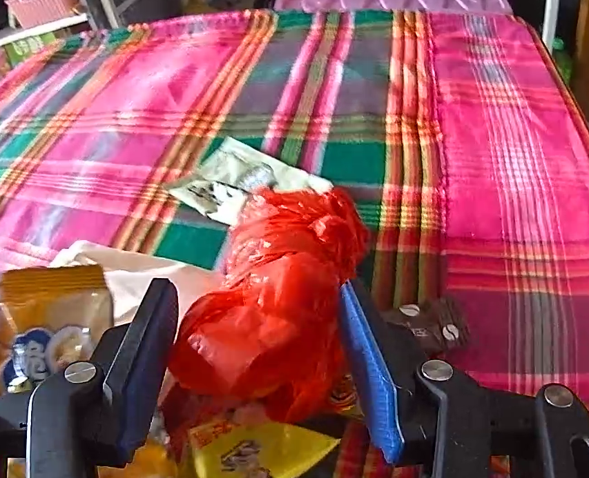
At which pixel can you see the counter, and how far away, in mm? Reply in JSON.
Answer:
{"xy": [498, 150], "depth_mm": 225}

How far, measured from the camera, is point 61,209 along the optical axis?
9.74 inches

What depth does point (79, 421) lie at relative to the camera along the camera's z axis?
0.064 meters

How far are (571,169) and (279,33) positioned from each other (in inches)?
10.89

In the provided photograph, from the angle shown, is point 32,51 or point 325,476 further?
point 32,51

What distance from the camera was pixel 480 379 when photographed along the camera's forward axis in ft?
0.496

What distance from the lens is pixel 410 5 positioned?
78.9 centimetres

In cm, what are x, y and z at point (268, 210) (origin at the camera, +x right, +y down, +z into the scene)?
(-0.9, -1.0, 15.4)

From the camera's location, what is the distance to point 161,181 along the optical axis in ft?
0.822

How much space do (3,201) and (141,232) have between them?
0.450 ft

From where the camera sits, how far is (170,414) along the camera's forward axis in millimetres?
132

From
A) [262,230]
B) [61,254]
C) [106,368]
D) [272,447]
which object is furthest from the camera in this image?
[61,254]

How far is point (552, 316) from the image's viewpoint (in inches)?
6.25

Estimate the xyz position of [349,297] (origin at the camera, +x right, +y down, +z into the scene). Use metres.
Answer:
(0.014, 0.015, 0.110)

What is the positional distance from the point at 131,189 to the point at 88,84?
18.4 centimetres

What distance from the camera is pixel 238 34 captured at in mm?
369

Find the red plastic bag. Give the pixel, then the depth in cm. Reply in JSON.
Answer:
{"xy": [277, 308], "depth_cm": 11.5}

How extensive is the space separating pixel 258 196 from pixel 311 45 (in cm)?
22.6

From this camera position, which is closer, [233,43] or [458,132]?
[458,132]
